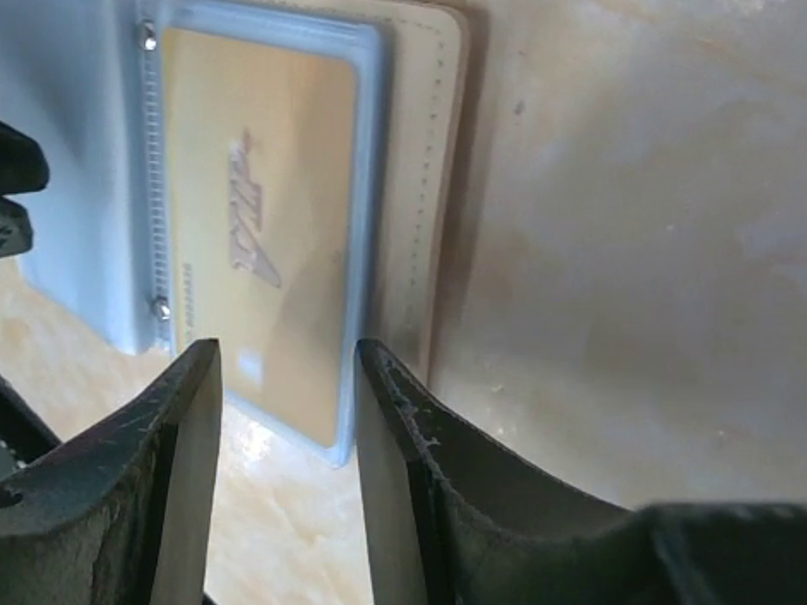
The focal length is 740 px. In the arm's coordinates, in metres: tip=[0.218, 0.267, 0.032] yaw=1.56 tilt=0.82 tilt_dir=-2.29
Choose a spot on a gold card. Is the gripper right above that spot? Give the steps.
Gold card: at (259, 108)
Spot straight below the gripper: (325, 331)
Error right in the image ≈ -0.017 m
Error up in the image ≈ 0.046 m
Image right, in the arm's axes = (cos(yaw), sin(yaw)) = (cos(1.56), sin(1.56)) = (0.011, 1.000)
Image up, in the arm's axes = (-sin(yaw), cos(yaw)) = (-1.000, 0.011)
Move = error right × image right + error up × image up = -0.017 × (0.011, 1.000) + 0.046 × (-1.000, 0.011) = (-0.046, -0.016) m
New position = tip + move = (0.218, 0.267) + (-0.046, -0.016) = (0.172, 0.251) m
Length of the move = √((-0.046)² + (-0.016)²) = 0.049 m
Lined up (within 0.02 m)? 0.049 ≥ 0.02, so no
